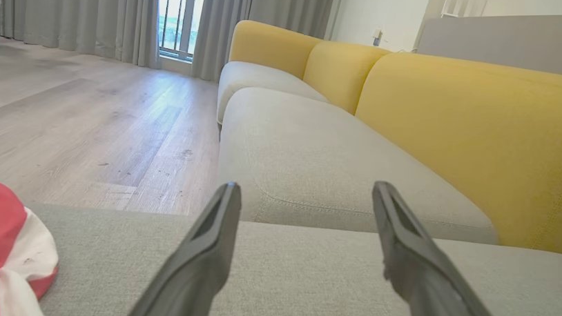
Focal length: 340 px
the surface at <92, 39> camera distance - 331.6 cm
the surface at <398, 219> camera distance - 8.6 cm
the surface at <84, 49> camera distance - 330.7 cm
